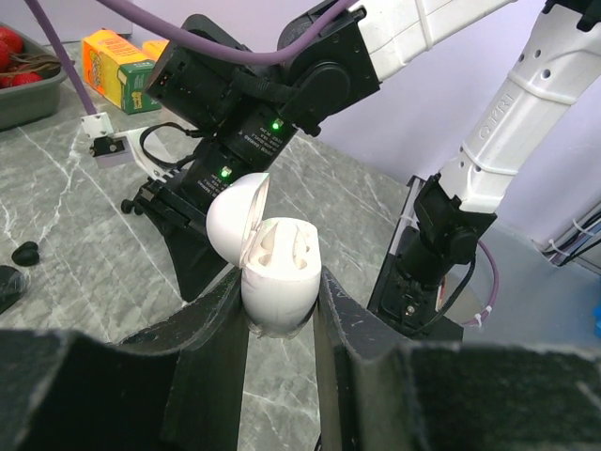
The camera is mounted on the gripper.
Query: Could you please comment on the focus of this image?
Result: The white object and the robot arms behind it look fairly sharp, while the nearest parts of the gripper at the bottom are blurry.
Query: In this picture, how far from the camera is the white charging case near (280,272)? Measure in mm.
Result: 103
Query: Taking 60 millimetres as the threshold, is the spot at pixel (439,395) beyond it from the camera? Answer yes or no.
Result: No
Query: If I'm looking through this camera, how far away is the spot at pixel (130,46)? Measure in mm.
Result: 605
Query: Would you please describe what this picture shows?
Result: A black gripper holds a small, open white case above a grey marbled surface, with black and white robot arms and a few other objects in the background.
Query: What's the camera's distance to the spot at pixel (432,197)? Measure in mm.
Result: 434
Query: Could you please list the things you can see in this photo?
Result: I can see black gripper fingers, a white open case, robot arms, purple cables, a yellow and green box, a container of red items and a grey marbled surface.
